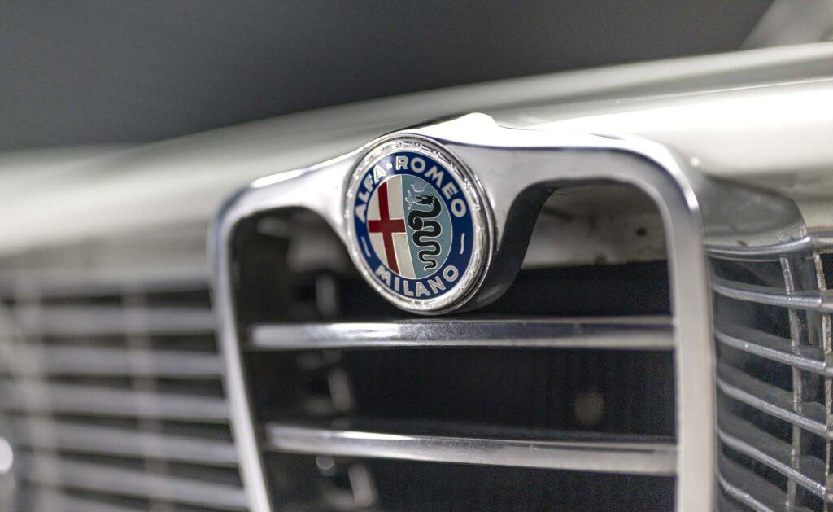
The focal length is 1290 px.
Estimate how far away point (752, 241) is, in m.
0.401
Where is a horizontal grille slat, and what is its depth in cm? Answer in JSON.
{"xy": [470, 334], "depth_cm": 43.2}
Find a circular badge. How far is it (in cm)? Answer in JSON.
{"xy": [416, 225], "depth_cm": 41.9}
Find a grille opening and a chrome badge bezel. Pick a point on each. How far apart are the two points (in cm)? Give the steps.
Grille opening: at (549, 281), depth ≈ 44.8 cm
Chrome badge bezel: at (473, 208), depth ≈ 41.2 cm
Difference in the image plane ≈ 3.7 cm
Depth difference = 44.8 - 41.2 = 3.6 cm
Total distance = √(difference in the image plane² + depth difference²) = √(3.7² + 3.6²) = 5.2 cm
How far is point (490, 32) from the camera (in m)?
0.477
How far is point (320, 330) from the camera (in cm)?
46.3
